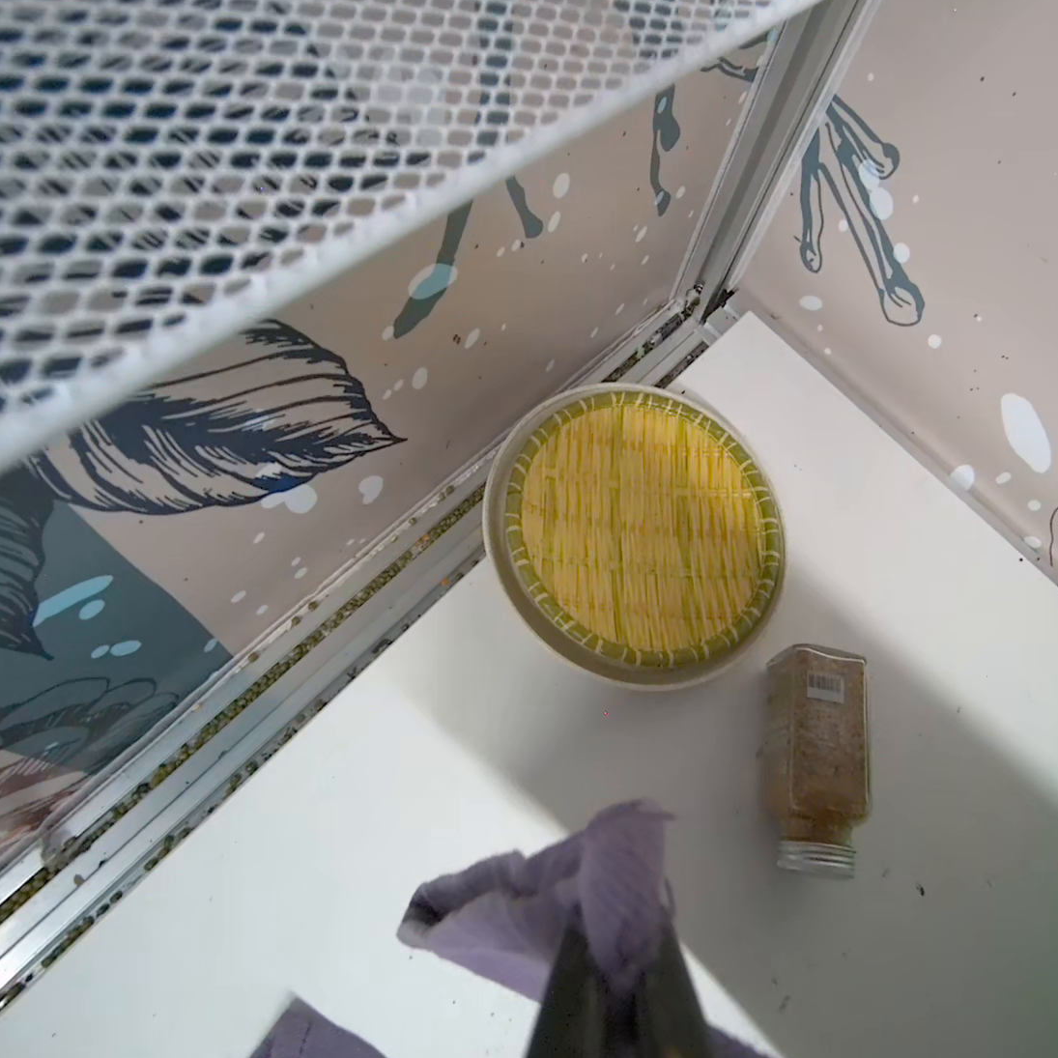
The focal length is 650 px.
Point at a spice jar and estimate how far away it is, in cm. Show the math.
Pixel: (813, 753)
Edges: (762, 763), (868, 759)
Span in pixels = sqrt((868 - 762)^2 + (763 - 759)^2) = 106 px
Real span: about 5.7 cm
Depth = focal length * real span / span in pixels = 650 * 5.7 / 106 = 35.0 cm
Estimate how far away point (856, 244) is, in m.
0.488
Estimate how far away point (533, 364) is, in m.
0.457
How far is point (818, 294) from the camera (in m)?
0.532
